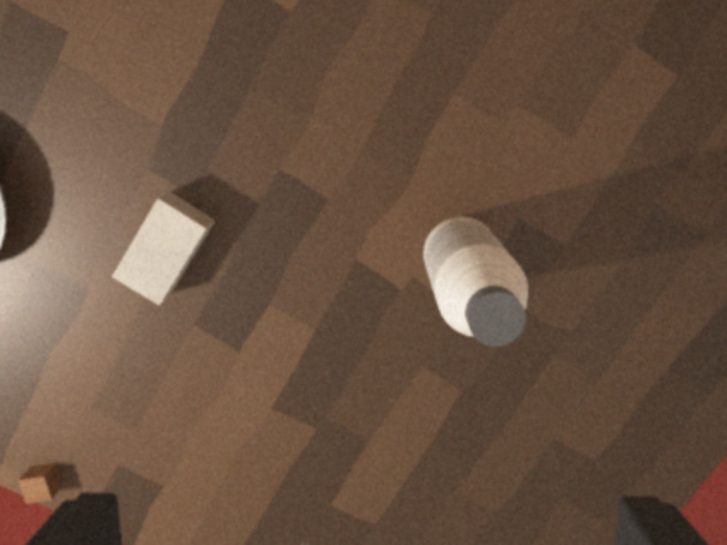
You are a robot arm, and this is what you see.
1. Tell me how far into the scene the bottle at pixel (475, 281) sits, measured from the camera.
15.2 inches
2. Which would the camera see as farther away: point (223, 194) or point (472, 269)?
point (223, 194)
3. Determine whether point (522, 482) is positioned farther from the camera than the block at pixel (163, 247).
yep
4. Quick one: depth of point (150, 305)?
20.7 inches
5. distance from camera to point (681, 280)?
20.4 inches
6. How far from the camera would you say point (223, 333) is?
20.9 inches
